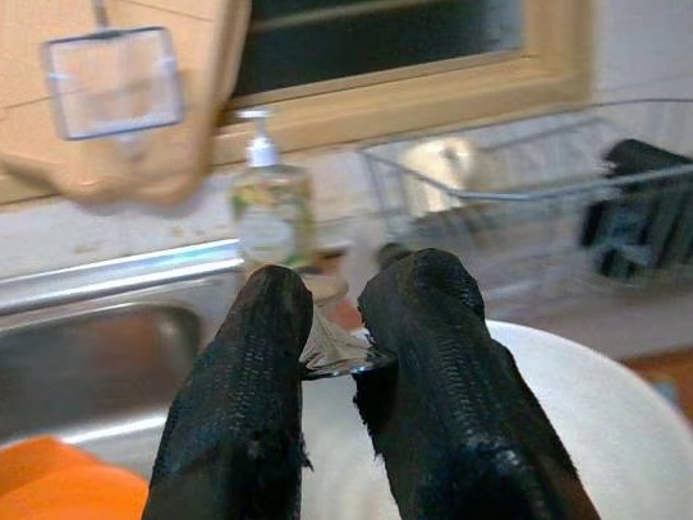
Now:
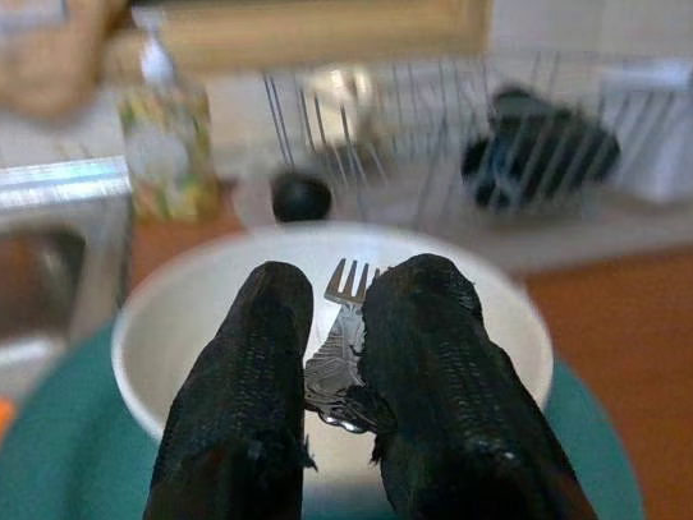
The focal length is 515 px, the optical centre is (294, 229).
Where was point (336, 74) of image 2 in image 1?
[435, 144]
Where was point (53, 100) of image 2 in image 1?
[171, 190]
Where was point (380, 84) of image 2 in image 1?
[482, 149]
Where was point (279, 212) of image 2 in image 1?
hidden
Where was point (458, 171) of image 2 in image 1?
[574, 236]
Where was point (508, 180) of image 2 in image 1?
[635, 244]
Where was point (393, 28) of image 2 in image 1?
[490, 92]
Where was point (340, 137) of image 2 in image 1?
[443, 205]
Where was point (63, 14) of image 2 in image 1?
[178, 115]
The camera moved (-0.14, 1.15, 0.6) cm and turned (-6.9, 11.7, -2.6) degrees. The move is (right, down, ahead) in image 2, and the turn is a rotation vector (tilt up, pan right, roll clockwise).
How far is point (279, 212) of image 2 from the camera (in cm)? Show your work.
In image 1: hidden, so can't triangulate
Depth by eye ~ 38.8 cm
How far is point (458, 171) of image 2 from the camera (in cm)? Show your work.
In image 1: (574, 236)
Lens distortion: small
Corrected for the turn = (574, 236) rotated by (6.9, -11.7, 2.6) degrees = (451, 185)
Parallax in y = 185 - 171 = 14 px
Pixels from centre = 185 - 229 = -44 px
Depth = (focal length * move down - pixels from centre * move ahead) / parallax = (515 * 1.15 - (-44) * 0.6) / 14 = (592.25 - (-26.4)) / 14 = 618.65 / 14 = 44.2 cm
